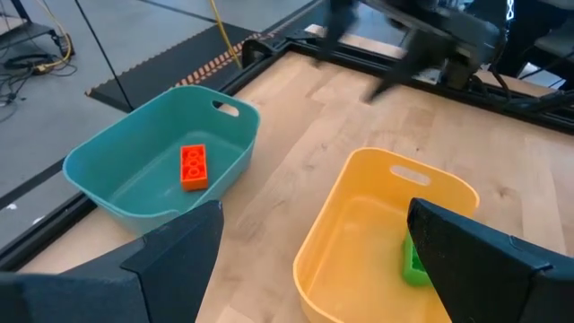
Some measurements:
In this shot, the vertical image direction of the teal bin at (122,166) with respect to the yellow bin at (353,288) is up.
Left/right direction to push the yellow bin at (353,288) to the teal bin at (122,166): left.
To bring the orange block at (194,157) to the horizontal middle of the image, push it to the right.
For the orange block at (194,157) versus the yellow bin at (353,288) in the camera frame, the vertical direction is up.
